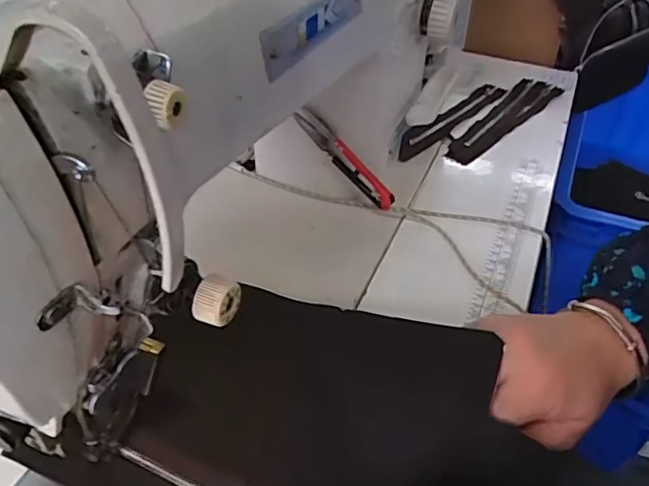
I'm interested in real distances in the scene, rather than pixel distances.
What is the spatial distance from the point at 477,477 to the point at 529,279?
175 mm

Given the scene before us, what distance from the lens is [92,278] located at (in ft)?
0.660

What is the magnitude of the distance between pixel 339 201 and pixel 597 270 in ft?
0.689

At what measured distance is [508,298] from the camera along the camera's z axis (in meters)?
0.399

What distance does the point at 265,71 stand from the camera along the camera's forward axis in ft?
0.865

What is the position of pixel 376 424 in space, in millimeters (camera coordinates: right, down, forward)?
(28, 98, 307)

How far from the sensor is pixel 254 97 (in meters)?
0.261

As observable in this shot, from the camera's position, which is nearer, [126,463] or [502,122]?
[126,463]

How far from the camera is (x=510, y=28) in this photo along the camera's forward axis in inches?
28.33

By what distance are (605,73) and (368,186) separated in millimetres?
411

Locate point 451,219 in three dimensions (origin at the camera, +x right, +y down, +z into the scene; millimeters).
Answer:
(105, -20, 464)

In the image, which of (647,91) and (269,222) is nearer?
(269,222)

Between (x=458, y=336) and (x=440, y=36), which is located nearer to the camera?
(x=458, y=336)

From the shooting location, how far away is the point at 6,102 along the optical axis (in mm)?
163

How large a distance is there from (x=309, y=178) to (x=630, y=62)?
460mm

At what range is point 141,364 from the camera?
0.314 metres

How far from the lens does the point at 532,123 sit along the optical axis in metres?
0.582

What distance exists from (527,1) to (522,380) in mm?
532

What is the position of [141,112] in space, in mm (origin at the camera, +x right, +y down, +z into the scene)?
(-50, -36, 156)

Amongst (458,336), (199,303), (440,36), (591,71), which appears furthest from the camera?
(591,71)

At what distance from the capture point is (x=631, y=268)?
36.5 cm

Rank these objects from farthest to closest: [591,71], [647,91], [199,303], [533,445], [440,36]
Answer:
[647,91]
[591,71]
[440,36]
[533,445]
[199,303]

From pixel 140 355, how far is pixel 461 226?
0.270 meters
